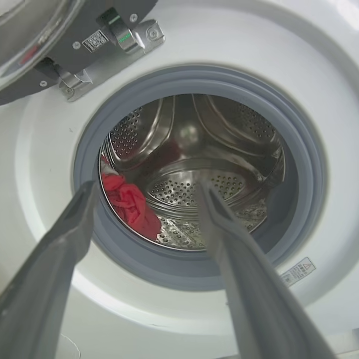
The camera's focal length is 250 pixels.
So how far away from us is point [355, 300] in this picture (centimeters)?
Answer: 38.1 centimeters
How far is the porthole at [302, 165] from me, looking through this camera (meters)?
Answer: 0.325 meters
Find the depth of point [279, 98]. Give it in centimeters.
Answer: 29.9 centimeters
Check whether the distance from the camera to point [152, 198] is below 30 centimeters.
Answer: No
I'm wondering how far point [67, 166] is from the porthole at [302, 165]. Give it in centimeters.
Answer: 31.9 centimeters
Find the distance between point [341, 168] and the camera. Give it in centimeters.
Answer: 32.5 centimeters
